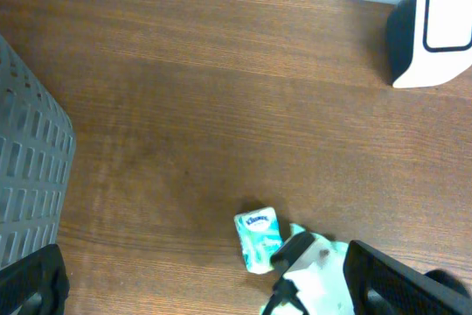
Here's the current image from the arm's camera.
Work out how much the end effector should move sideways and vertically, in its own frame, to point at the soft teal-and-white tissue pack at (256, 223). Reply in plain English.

The sideways and vertical offset from the gripper's axis to the soft teal-and-white tissue pack at (256, 223) is 6.3 centimeters to the right and 16.1 centimeters down.

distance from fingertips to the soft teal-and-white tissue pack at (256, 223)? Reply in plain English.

The distance separating the soft teal-and-white tissue pack at (256, 223) from the fingertips is 27.8 centimeters.

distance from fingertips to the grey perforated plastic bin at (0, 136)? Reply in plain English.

The distance separating the grey perforated plastic bin at (0, 136) from the fingertips is 20.1 centimeters.

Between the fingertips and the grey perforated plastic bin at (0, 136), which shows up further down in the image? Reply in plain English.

The fingertips are further down in the image.

